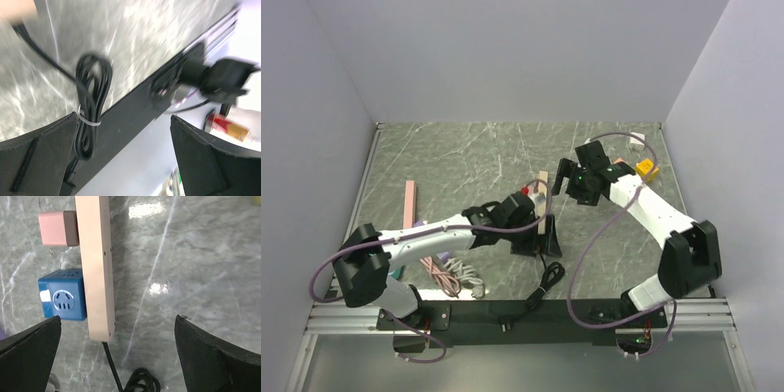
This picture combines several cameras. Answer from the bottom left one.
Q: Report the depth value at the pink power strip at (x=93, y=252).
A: The pink power strip at (x=93, y=252) appears at a camera distance of 23.4 cm.
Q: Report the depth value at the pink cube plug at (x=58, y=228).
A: The pink cube plug at (x=58, y=228) appears at a camera distance of 23.0 cm.
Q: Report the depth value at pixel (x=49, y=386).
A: Pixel (x=49, y=386) appears at a camera distance of 43.8 cm.
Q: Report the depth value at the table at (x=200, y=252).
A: The table at (x=200, y=252) appears at a camera distance of 24.1 cm.
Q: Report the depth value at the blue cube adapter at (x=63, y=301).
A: The blue cube adapter at (x=63, y=301) appears at a camera distance of 25.9 cm.
